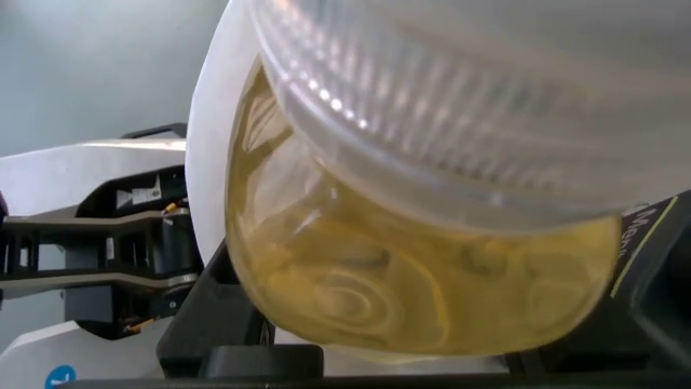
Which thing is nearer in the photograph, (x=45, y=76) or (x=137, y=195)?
(x=137, y=195)

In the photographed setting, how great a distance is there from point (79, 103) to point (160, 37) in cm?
31.2

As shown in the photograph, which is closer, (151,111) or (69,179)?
(69,179)

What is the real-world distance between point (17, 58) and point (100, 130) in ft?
1.204

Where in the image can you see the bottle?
(433, 259)

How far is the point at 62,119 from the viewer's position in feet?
3.173

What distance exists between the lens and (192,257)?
660 mm

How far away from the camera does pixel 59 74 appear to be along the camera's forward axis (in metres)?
1.022

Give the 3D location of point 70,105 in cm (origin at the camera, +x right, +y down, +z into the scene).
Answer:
(-77.4, -24.8, 98.7)

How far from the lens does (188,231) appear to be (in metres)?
0.673

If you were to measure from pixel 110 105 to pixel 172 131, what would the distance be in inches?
16.13

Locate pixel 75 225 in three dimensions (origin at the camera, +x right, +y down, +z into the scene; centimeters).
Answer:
(-44.8, 5.3, 58.1)

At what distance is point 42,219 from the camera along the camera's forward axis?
21.82 inches

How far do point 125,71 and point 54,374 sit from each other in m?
0.840

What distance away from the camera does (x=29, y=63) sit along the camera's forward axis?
102.7cm

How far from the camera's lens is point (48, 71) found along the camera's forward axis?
1.021m

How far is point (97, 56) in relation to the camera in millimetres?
1056
